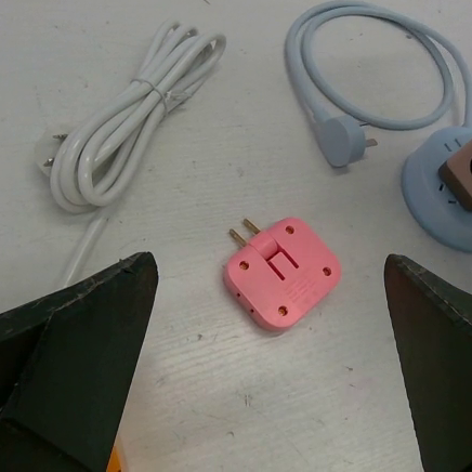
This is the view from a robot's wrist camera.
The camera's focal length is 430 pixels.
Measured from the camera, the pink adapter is 0.265 m away.
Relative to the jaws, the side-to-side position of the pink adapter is 0.005 m to the right.
